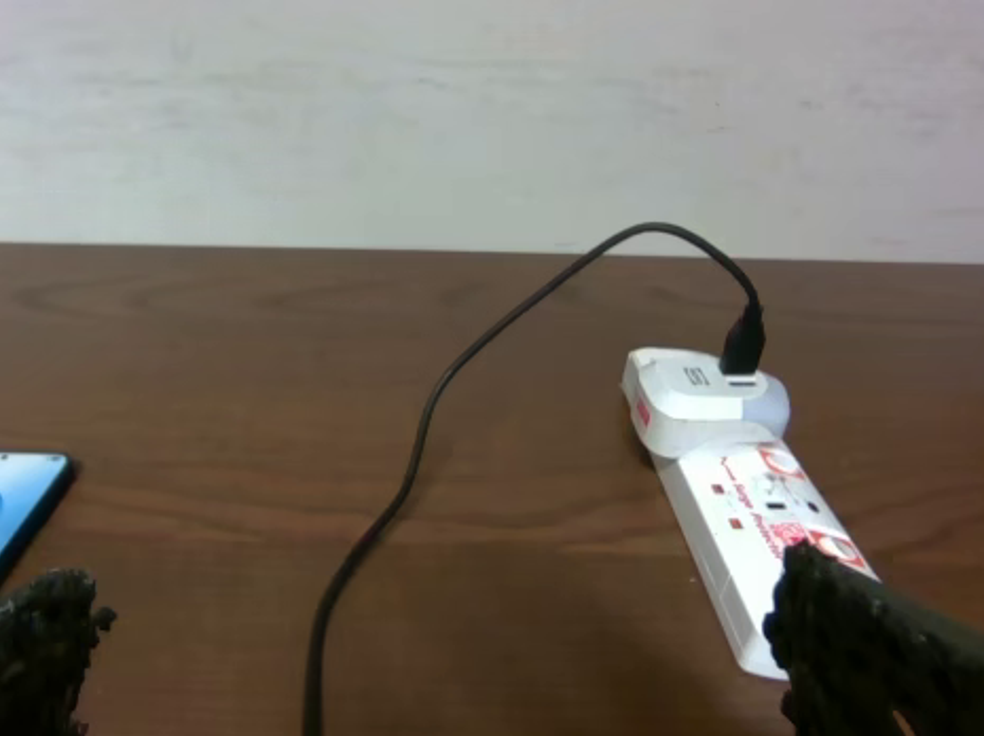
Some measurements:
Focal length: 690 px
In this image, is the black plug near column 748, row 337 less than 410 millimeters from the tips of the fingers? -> yes
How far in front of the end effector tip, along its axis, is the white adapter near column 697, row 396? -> 222 millimeters
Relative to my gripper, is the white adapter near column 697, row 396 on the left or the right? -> right
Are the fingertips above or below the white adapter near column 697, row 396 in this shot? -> below
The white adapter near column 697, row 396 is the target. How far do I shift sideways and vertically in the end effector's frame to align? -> right 134 millimeters and down 72 millimeters
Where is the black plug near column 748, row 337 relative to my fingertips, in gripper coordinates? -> right 159 millimeters, down 47 millimeters and forward 236 millimeters
